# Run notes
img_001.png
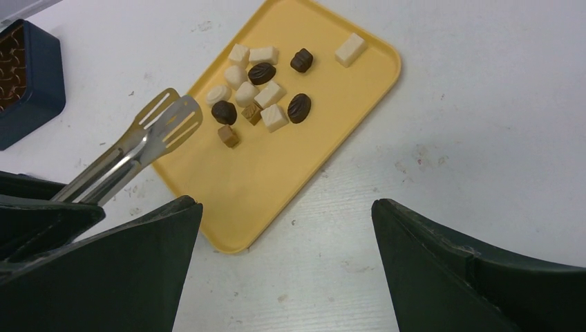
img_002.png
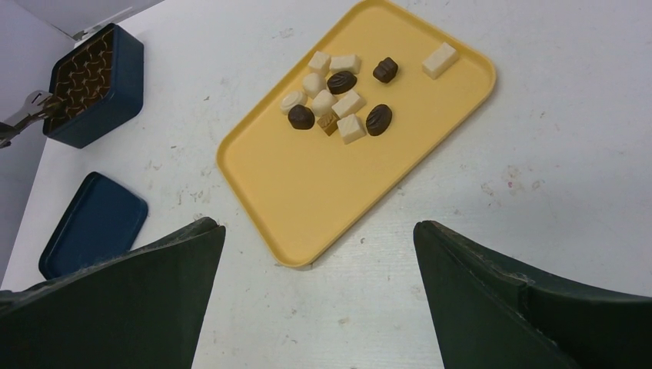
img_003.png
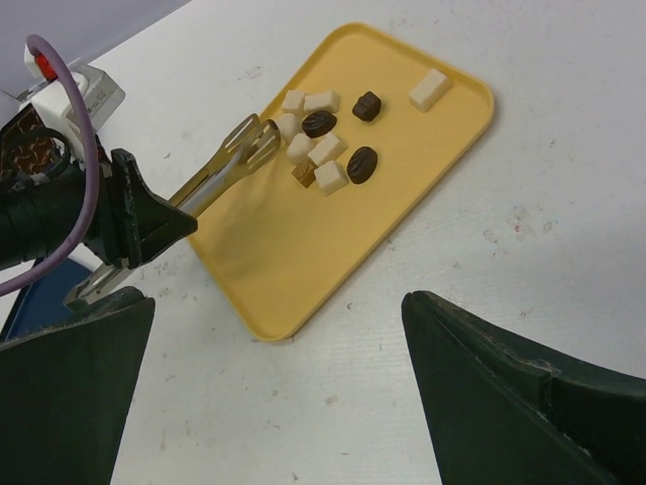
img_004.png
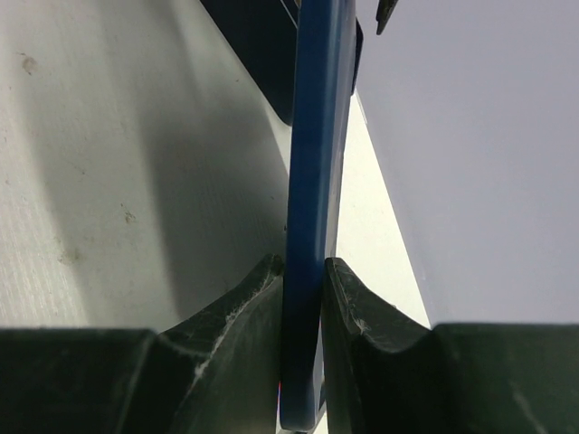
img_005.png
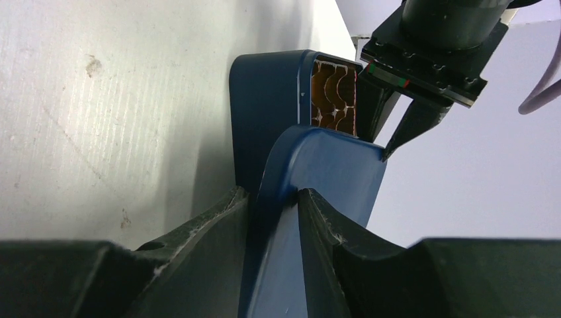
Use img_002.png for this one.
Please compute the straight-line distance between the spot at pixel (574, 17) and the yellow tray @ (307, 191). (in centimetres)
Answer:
32.4 centimeters.
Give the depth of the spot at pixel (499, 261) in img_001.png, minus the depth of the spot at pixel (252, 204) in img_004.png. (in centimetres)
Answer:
-19.1 centimeters.
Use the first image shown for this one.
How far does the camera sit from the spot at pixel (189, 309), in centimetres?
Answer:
35.5 centimeters.
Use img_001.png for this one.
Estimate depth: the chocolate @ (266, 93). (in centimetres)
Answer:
37.0 centimeters.
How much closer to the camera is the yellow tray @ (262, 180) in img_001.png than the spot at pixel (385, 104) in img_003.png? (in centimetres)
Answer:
7.8 centimeters.
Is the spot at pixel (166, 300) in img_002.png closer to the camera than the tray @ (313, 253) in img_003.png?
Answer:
Yes.
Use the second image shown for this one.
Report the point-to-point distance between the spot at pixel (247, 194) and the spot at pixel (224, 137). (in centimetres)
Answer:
9.2 centimeters.
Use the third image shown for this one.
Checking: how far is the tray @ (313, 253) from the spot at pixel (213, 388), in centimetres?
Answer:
16.8 centimeters.
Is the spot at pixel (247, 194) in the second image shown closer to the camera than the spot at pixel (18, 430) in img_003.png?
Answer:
No.
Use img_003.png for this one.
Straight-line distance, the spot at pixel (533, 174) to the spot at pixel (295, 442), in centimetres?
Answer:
29.4 centimeters.
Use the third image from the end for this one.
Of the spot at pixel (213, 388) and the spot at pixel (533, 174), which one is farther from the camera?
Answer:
The spot at pixel (213, 388).
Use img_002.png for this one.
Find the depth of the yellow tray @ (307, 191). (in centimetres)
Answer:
39.0 centimeters.
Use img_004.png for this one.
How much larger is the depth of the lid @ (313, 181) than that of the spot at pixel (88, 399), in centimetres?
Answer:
8.1 centimeters.
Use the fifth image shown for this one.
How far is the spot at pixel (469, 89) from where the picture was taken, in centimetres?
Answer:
17.5 centimeters.
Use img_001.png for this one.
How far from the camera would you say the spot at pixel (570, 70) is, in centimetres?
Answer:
28.0 centimeters.
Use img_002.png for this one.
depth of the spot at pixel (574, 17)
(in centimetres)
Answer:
32.5 centimeters.
